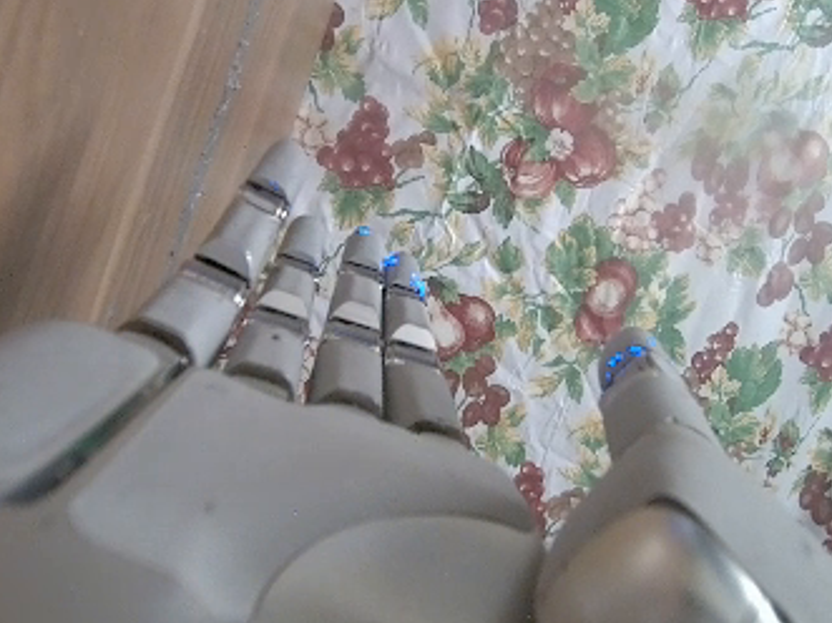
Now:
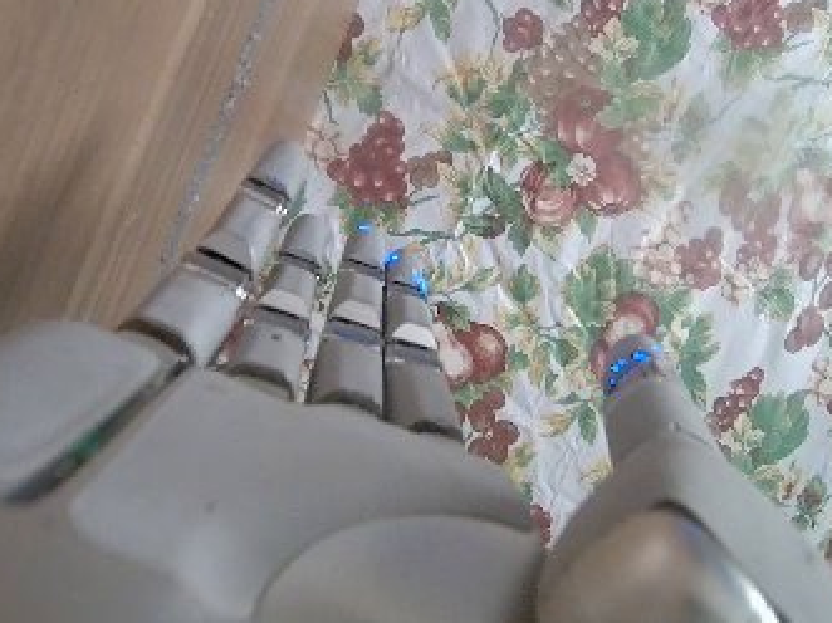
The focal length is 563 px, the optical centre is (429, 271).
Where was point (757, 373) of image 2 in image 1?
[732, 327]
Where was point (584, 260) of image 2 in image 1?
[565, 230]
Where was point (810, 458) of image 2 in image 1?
[784, 404]
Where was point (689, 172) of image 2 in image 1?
[662, 140]
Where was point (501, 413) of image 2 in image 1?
[492, 378]
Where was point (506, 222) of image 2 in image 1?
[489, 197]
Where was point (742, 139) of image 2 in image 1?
[711, 106]
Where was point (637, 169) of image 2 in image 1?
[612, 140]
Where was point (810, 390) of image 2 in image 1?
[782, 341]
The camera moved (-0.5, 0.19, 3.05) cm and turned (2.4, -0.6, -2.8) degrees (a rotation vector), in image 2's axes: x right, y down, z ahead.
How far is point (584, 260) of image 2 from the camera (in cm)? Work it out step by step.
Same point in image 1: (565, 230)
Lens distortion: small
Corrected for the turn = (565, 230) rotated by (-2.4, 0.6, 2.8) degrees = (572, 260)
Parallax in x = 572 - 584 = -12 px
Pixels from centre = 572 - 429 = 143 px
Depth = (focal length * move right - pixels from centre * move ahead) / parallax = (563 * (-0.5) - 143 * 3.05) / (-12) = (-281.5 - 436.15) / (-12) = -717.65 / (-12) = 59.8 cm
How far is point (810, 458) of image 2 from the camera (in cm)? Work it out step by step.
Same point in image 1: (784, 404)
Lens distortion: small, but non-square pixels can throw off triangulation
Depth by eye: about 63.7 cm
